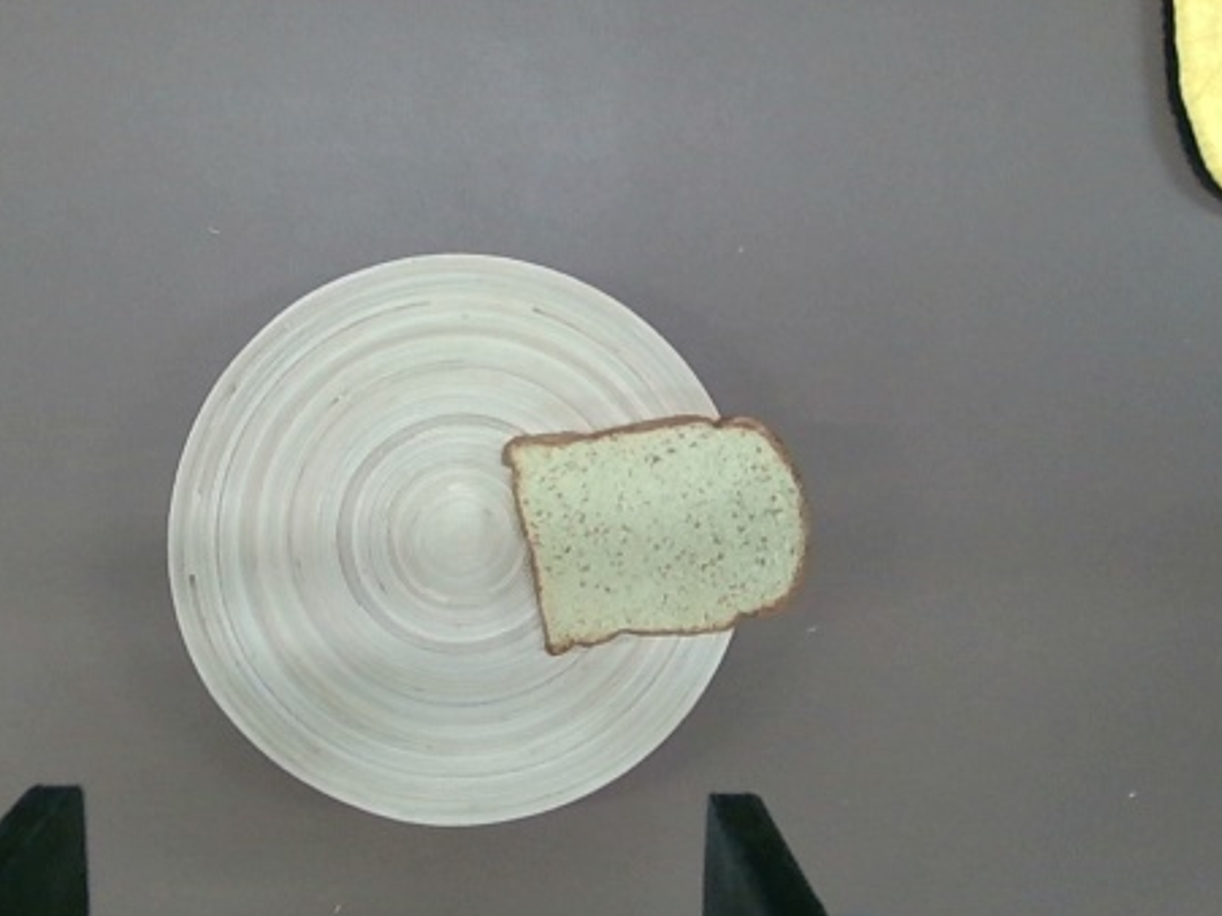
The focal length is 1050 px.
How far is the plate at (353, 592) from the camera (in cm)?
55.3
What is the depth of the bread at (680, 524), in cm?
52.5
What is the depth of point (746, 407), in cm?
57.1
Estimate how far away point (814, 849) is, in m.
0.597
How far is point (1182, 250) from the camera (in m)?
0.556
